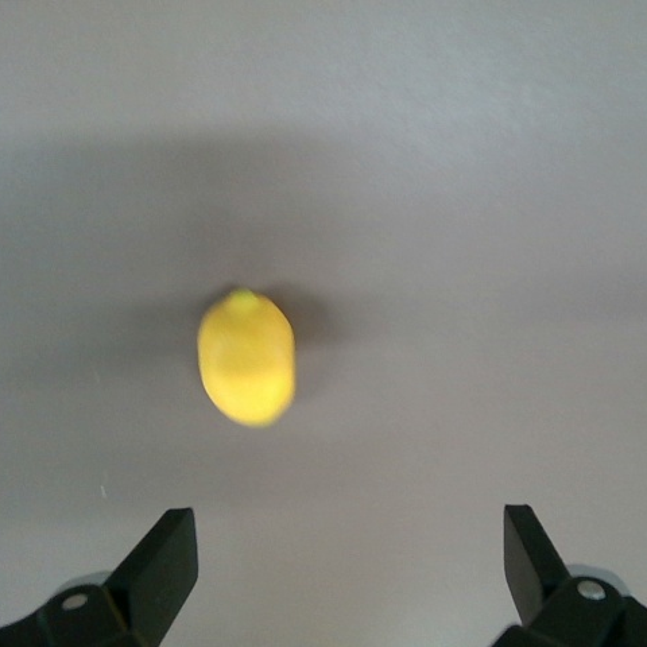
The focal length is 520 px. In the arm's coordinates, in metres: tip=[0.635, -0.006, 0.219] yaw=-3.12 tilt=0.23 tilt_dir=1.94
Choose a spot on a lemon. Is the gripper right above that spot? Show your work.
Lemon: at (244, 333)
Going straight down, the gripper lands at: (341, 309)
Offset right in the image ≈ -0.059 m
Offset up in the image ≈ 0.002 m
Image right, in the arm's axes = (cos(yaw), sin(yaw)) = (cos(-3.12), sin(-3.12)) = (-1.000, -0.022)
Image up, in the arm's axes = (-sin(yaw), cos(yaw)) = (0.022, -1.000)
Move = offset right · image right + offset up · image up = -0.059 · (-1.000, -0.022) + 0.002 · (0.022, -1.000) = (0.059, -0.001) m
New position = tip + move = (0.635, -0.006) + (0.059, -0.001) = (0.694, -0.007) m
Distance to move = √(0.059² + (-0.001)²) = 0.059 m
Lined up (within 0.02 m)? 0.059 ≥ 0.02, so no
